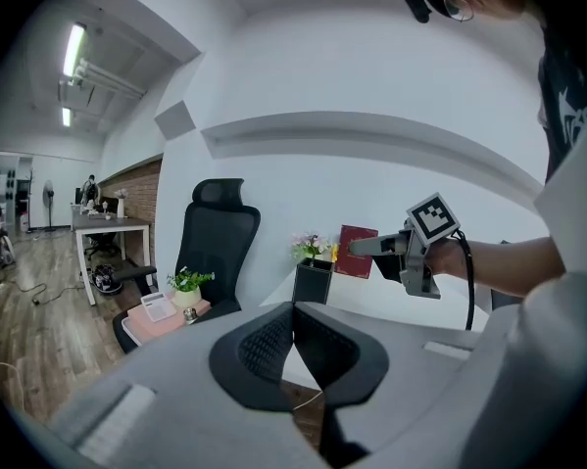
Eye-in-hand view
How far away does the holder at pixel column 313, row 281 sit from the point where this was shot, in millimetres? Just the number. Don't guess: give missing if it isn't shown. 343
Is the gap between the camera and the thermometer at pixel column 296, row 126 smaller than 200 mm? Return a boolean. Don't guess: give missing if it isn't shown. missing
